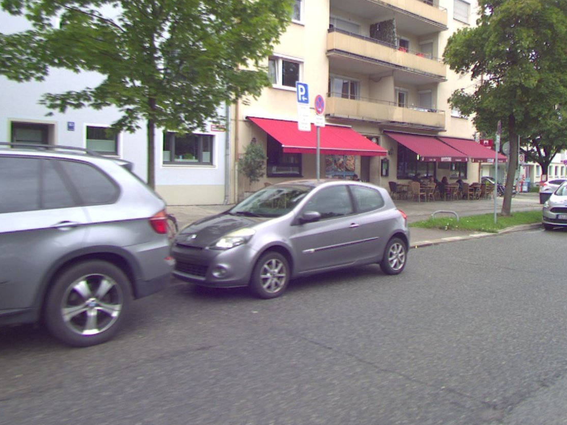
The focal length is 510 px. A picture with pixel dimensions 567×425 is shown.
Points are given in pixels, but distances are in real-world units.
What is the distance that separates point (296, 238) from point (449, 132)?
24483 millimetres

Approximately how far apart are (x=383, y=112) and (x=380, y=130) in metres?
0.93

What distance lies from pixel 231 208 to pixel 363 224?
2.02 metres

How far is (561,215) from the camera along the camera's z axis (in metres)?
14.7

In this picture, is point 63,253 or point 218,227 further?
point 218,227

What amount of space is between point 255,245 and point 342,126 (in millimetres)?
16701

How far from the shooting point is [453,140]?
27722mm

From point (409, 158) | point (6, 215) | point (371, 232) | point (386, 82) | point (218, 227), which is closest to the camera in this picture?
point (6, 215)

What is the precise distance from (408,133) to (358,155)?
3.42m

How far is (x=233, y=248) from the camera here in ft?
20.4

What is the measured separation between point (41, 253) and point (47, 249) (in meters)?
0.06

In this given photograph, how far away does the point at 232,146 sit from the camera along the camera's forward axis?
1886 cm

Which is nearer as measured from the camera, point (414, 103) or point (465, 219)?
point (465, 219)

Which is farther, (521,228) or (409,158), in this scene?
(409,158)

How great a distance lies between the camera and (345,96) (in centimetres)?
2705

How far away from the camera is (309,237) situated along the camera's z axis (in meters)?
6.83

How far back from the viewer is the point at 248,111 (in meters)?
19.3

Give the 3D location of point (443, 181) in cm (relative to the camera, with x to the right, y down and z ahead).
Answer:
(808, -151, 2564)

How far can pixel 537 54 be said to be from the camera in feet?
51.4

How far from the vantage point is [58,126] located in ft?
47.9

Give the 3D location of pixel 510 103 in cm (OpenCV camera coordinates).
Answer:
(719, -333, 1594)

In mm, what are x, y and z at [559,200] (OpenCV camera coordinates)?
(8241, -338, 15282)

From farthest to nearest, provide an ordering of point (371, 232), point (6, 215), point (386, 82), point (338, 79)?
1. point (338, 79)
2. point (386, 82)
3. point (371, 232)
4. point (6, 215)
